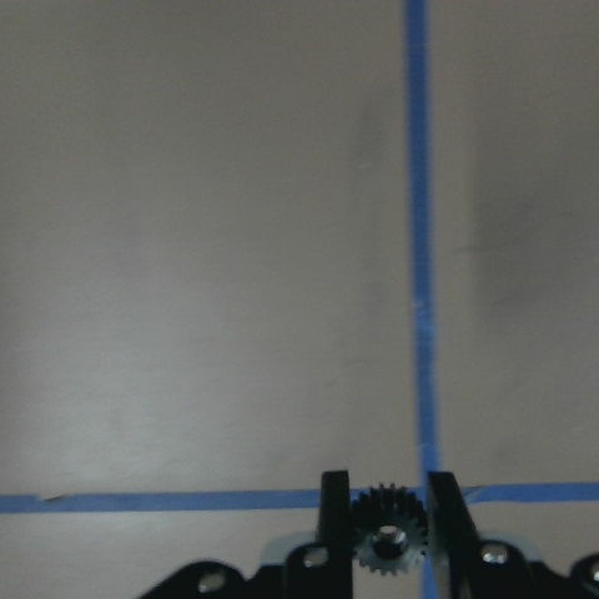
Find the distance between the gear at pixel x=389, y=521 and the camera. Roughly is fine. 5 in.
